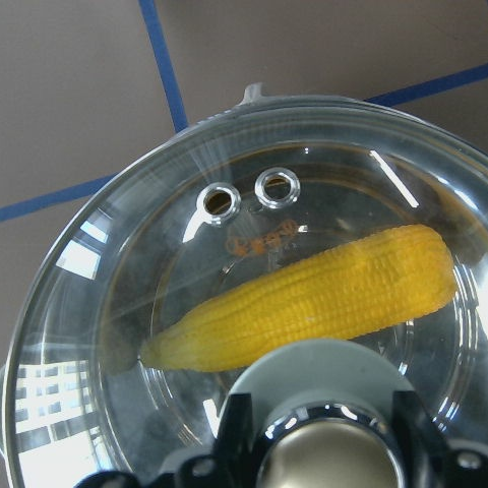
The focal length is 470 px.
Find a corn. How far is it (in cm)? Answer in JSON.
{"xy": [381, 280], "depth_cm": 24.0}
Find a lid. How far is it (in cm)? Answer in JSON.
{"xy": [280, 180], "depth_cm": 24.0}
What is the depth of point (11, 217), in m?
0.34
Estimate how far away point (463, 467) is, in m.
0.11
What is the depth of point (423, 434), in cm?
12.5
